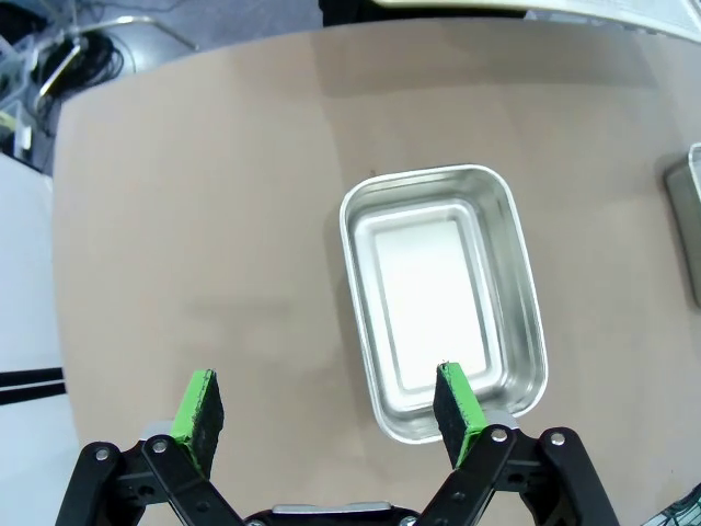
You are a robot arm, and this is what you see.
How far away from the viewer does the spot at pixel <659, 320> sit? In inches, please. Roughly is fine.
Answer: Around 12 in.
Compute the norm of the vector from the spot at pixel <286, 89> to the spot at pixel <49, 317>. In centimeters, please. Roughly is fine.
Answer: Looks like 97 cm.
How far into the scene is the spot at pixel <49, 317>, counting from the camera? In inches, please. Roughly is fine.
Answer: 34 in, roughly.
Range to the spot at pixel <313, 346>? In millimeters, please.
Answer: Approximately 307 mm.
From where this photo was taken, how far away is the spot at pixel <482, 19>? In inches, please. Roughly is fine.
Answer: Close to 14 in.
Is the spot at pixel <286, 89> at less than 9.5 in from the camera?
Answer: no
